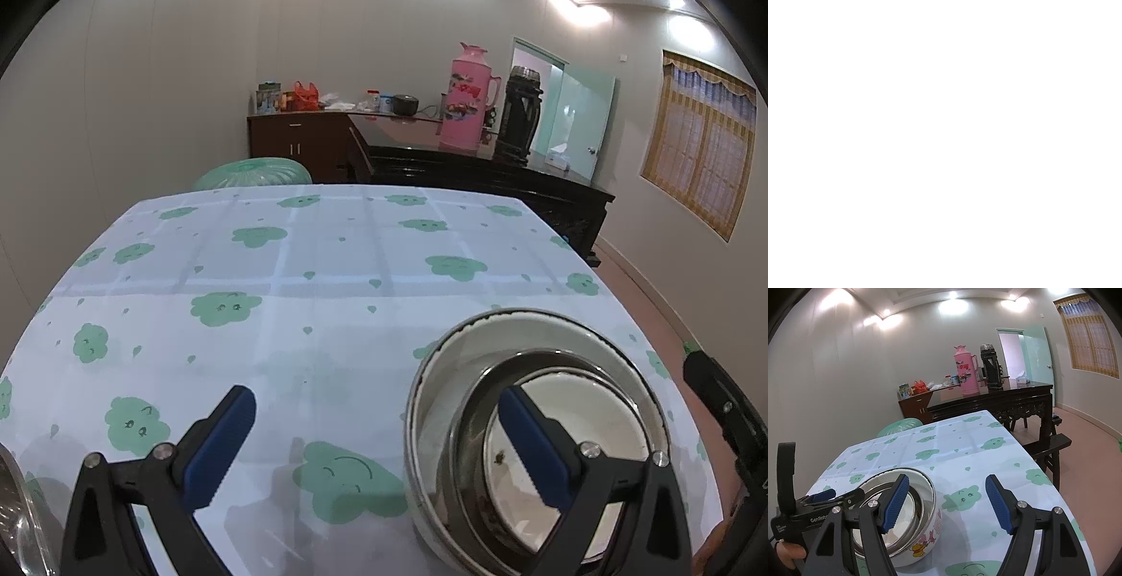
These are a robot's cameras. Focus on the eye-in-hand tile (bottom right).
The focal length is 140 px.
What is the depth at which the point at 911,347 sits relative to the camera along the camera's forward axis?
241.2cm

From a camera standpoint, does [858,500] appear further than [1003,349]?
No

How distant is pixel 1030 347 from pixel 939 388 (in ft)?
8.551

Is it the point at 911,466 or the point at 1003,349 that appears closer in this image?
the point at 911,466

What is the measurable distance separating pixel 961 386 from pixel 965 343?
234.4cm

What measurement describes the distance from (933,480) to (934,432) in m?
0.250

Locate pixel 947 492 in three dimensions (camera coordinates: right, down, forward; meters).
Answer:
(0.003, 0.092, 0.229)

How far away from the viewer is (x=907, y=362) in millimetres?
2545

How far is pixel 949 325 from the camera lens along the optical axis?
2231 millimetres

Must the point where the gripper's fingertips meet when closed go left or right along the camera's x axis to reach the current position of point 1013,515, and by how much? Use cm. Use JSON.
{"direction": "right", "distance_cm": 3.8}

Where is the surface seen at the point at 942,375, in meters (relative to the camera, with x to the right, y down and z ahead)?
(-0.088, -1.393, 2.726)

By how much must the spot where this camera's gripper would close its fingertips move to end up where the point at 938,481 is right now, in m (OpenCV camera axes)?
(-0.017, 0.044, 0.134)

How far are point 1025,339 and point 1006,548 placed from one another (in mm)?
4029

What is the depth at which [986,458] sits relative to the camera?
0.923 ft

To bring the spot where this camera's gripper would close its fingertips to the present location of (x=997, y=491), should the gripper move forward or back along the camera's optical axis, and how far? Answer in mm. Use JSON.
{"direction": "back", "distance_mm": 42}

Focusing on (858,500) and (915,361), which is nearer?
(858,500)

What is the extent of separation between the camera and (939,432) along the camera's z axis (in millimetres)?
484

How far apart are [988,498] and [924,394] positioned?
2.614 m

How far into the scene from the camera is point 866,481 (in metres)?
0.207

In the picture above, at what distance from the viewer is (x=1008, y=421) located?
871 millimetres

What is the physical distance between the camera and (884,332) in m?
2.169

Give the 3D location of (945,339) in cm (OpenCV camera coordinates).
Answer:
(-2.1, -219.9, 237.9)

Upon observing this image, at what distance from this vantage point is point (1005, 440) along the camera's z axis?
32.1 cm

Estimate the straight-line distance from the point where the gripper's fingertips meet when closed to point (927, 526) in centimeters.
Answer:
5.5

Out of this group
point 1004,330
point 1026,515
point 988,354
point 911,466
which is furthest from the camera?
point 1004,330

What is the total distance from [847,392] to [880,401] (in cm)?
74.8

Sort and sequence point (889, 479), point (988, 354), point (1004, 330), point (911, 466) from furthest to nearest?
1. point (1004, 330)
2. point (988, 354)
3. point (911, 466)
4. point (889, 479)
